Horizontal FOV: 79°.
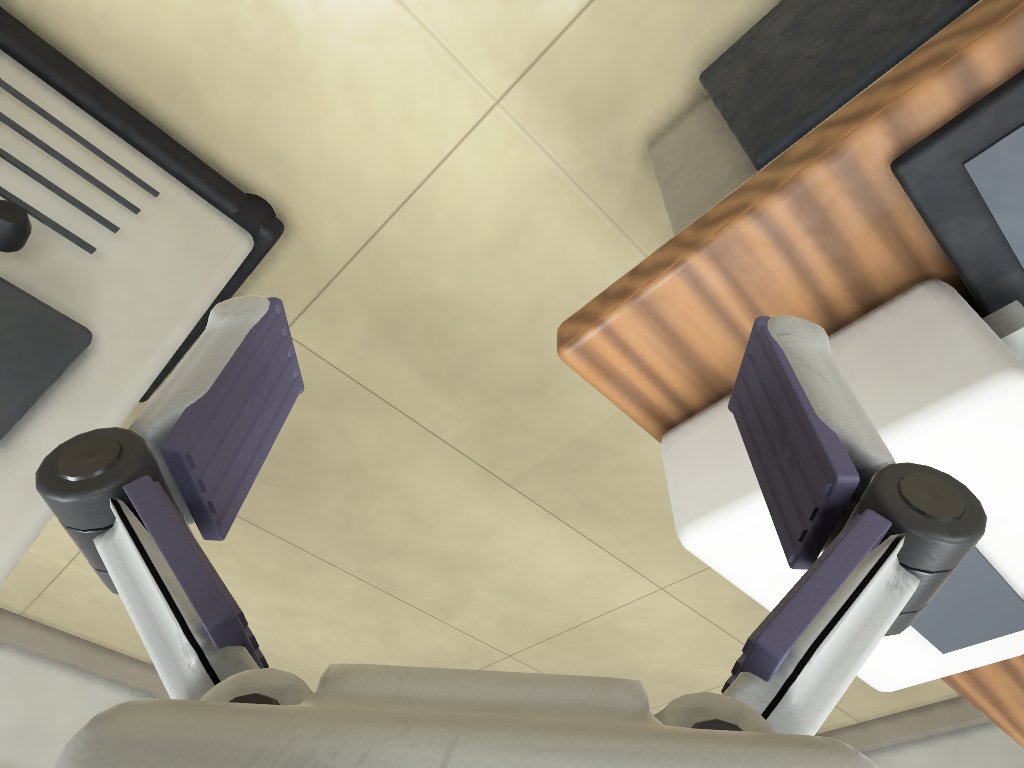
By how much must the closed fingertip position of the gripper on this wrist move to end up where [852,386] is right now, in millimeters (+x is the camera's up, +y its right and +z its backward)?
(-9, 304, -425)

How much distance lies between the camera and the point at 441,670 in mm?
62

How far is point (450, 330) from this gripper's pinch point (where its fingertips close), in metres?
1.46

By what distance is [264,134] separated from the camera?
4.218ft

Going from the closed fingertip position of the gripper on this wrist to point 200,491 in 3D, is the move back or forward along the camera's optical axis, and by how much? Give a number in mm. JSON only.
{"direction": "back", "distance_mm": 34}

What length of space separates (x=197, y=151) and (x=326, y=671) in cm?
150.1

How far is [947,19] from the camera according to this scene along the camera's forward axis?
0.73 metres

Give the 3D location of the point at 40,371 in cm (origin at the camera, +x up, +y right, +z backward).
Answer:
(1.7, -63.4, -84.2)

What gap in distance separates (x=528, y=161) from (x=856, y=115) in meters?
0.86

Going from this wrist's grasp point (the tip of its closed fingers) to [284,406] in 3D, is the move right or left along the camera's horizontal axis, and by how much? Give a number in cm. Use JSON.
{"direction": "left", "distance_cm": 4.9}

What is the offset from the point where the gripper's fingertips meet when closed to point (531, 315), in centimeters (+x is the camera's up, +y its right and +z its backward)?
(16.2, 4.7, -140.9)

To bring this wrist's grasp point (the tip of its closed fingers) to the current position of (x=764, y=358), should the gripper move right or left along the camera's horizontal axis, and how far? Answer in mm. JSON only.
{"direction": "right", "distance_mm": 48}

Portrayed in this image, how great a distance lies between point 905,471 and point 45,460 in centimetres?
12.7

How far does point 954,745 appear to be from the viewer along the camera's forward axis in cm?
271.3

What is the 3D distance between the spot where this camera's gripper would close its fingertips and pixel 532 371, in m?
1.53

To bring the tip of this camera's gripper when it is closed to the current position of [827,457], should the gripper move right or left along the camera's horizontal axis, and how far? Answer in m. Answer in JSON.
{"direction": "right", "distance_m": 0.048}

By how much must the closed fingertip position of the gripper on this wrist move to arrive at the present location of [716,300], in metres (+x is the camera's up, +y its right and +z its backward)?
(0.074, 0.198, -0.474)

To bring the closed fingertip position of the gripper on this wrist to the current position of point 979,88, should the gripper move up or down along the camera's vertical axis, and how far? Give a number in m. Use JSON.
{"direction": "up", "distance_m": 0.218}

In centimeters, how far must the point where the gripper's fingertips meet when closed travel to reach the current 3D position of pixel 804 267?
53.2

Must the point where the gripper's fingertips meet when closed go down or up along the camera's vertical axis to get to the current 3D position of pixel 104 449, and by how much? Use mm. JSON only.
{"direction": "down", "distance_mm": 17}
